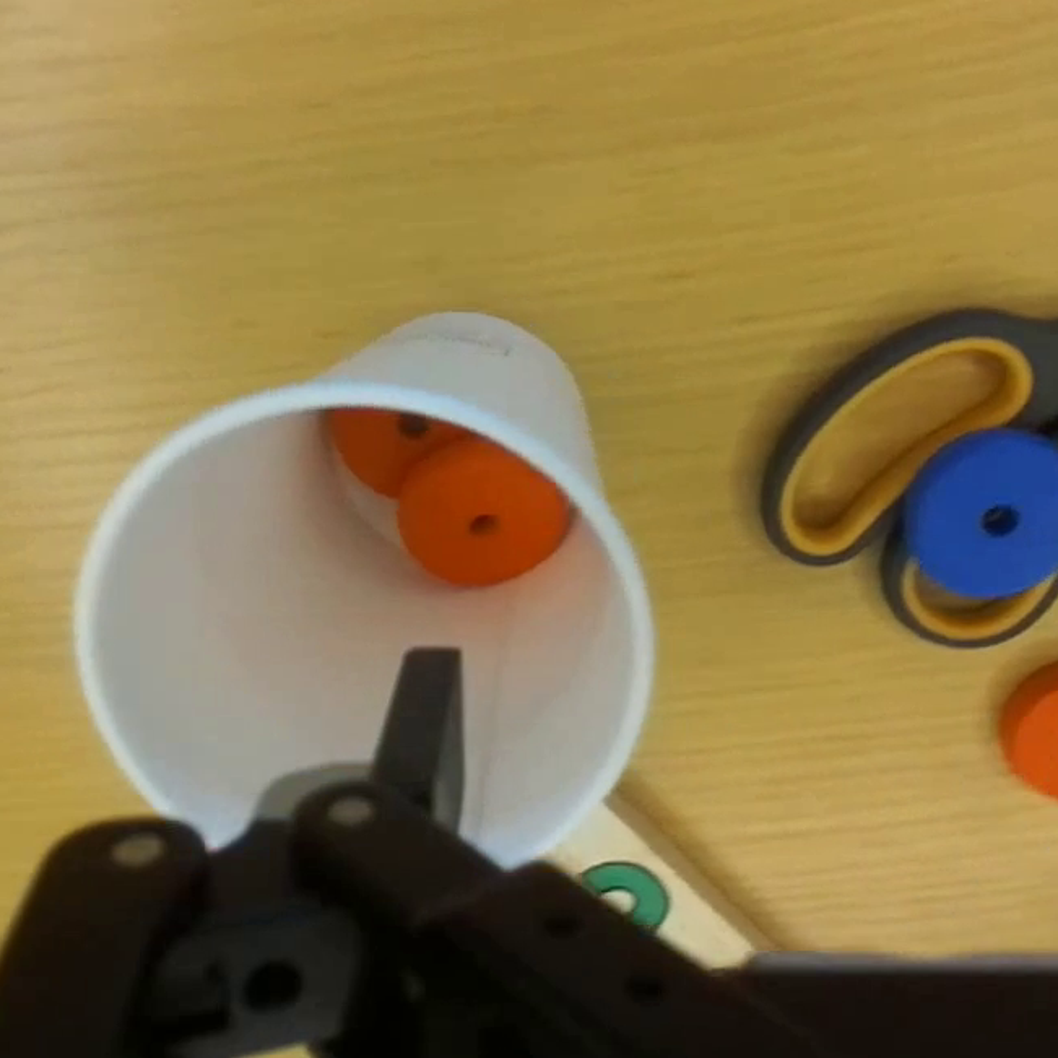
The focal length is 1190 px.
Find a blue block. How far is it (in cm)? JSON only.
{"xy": [977, 502], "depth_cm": 25.1}
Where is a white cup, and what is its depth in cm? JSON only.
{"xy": [249, 618], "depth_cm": 21.5}
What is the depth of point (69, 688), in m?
0.32
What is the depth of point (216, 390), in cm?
27.8
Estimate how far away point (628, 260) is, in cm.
25.8
